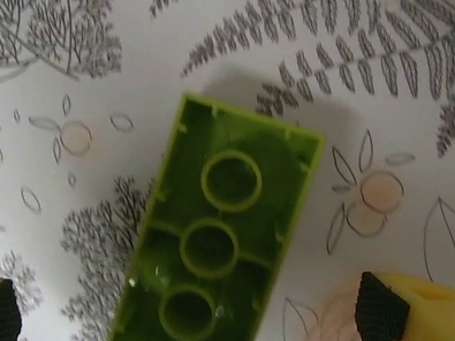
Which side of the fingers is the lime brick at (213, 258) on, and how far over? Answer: right: 0.6 cm
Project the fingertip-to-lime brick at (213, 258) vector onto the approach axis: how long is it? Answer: 1.0 cm
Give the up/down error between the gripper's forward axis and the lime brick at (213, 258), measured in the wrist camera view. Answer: up: 0.1 cm
